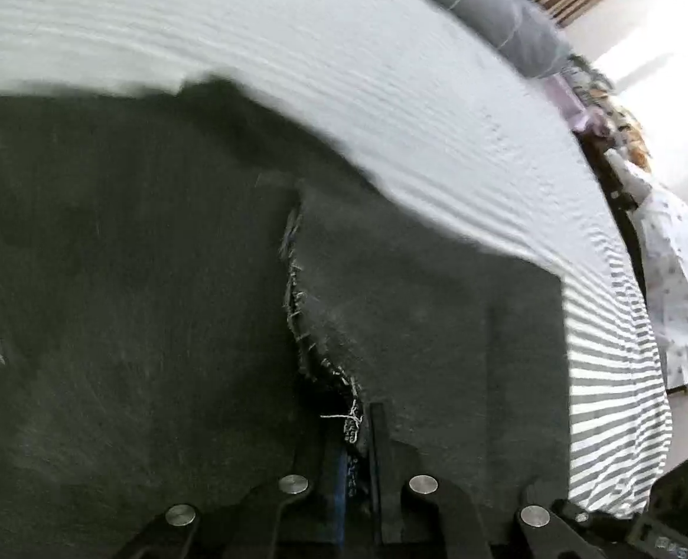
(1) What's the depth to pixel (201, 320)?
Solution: around 142mm
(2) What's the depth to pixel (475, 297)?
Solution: around 237mm
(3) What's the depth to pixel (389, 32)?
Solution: around 408mm
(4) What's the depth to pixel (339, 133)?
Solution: around 241mm
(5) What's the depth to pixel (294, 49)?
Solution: around 266mm
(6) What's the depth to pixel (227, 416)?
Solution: around 131mm
